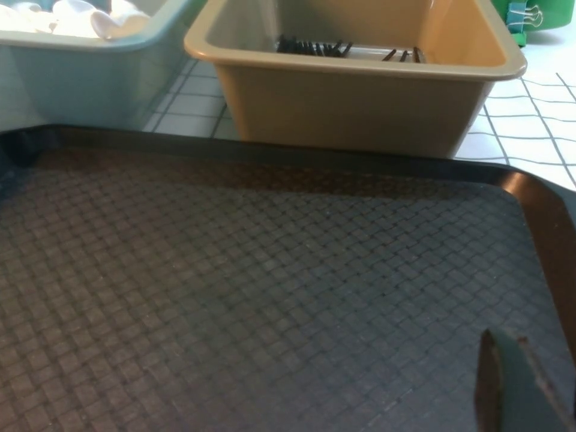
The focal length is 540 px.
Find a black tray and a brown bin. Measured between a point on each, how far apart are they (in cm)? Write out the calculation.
Black tray: pixel (246, 276), depth ≈ 32.2 cm
Brown bin: pixel (348, 102), depth ≈ 38.5 cm
Gap across the image ≈ 13.2 cm
Depth gap = 38.5 - 32.2 = 6.3 cm
Straight-line distance = √(gap across the image² + depth gap²) = √(13.2² + 6.3²) = 14.6 cm
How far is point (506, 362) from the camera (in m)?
0.10
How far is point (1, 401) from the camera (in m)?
0.25
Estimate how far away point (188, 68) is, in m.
0.55
